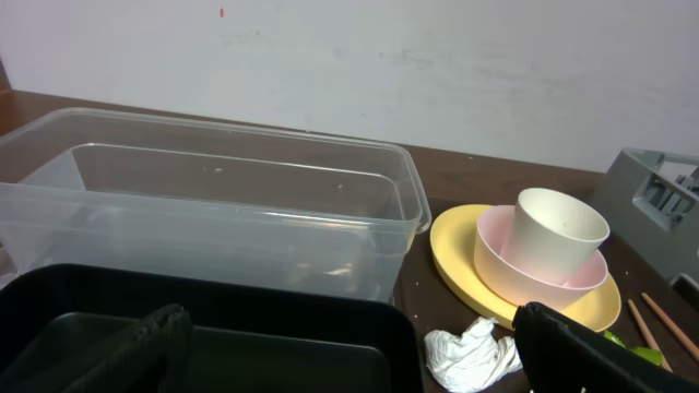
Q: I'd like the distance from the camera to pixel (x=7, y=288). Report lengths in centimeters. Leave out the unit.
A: 22.0
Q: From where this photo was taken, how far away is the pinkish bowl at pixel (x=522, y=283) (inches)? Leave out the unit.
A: 11.8
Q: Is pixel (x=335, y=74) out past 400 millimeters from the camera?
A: yes
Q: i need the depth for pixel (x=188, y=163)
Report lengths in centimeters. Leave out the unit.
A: 34.8
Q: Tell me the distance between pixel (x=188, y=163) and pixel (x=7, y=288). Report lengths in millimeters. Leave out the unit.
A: 166
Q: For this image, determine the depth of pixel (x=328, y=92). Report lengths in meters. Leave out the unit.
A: 0.570
